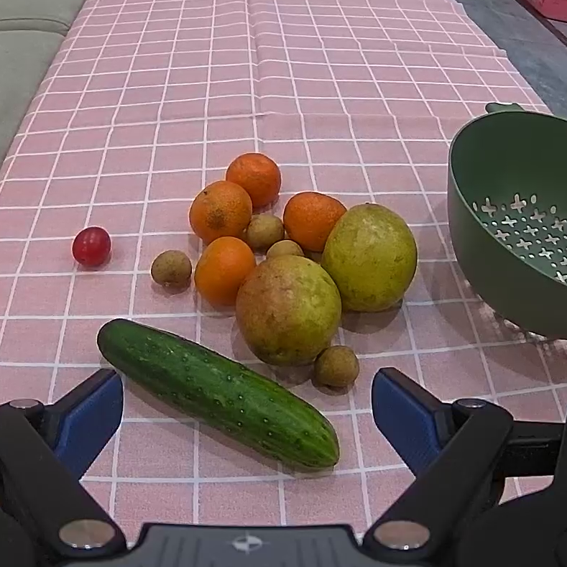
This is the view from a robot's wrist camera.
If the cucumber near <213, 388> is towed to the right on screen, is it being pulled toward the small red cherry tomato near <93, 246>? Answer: No
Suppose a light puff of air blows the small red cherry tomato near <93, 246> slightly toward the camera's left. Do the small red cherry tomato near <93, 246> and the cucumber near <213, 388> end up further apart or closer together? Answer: Further apart
